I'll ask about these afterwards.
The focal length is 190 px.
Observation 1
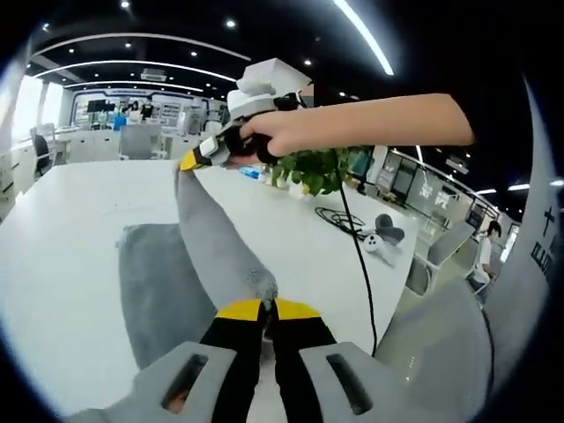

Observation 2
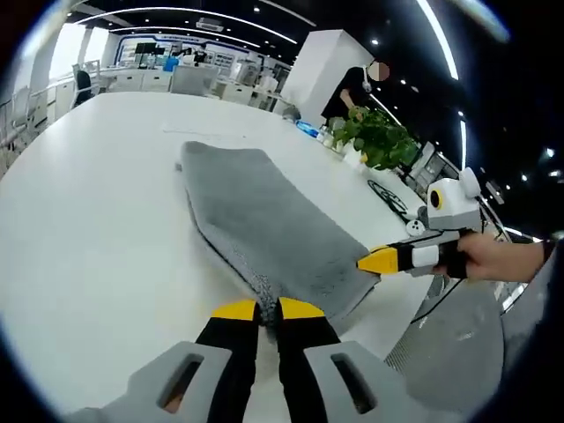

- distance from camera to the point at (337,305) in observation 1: 30.9 centimeters
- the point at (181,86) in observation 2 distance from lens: 163.7 centimeters
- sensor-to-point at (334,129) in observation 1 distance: 18.7 centimeters
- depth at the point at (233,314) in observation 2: 8.6 centimeters
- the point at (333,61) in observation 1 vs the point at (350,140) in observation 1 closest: the point at (350,140) in observation 1
